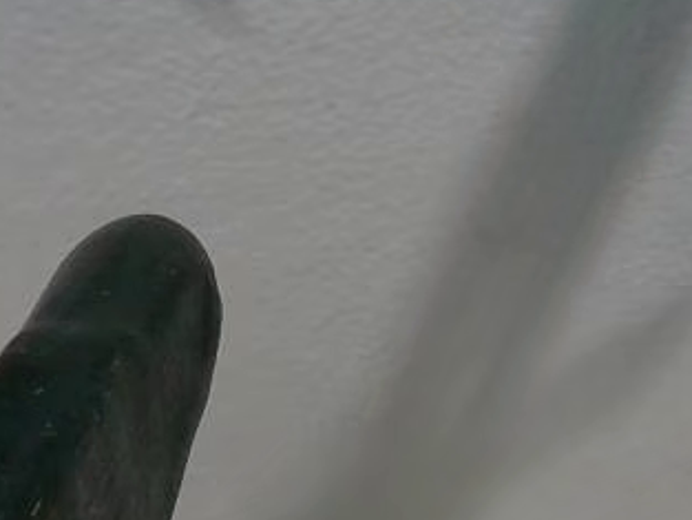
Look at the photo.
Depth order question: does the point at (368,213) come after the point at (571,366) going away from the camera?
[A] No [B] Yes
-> [A] No
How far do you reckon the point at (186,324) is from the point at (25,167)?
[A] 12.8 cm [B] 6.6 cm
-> [A] 12.8 cm
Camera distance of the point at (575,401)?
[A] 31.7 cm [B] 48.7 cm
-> [A] 31.7 cm
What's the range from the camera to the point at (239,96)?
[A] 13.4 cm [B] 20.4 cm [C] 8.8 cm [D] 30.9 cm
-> [B] 20.4 cm
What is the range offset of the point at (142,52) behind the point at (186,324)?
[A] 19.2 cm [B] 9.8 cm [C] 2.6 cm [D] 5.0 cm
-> [B] 9.8 cm
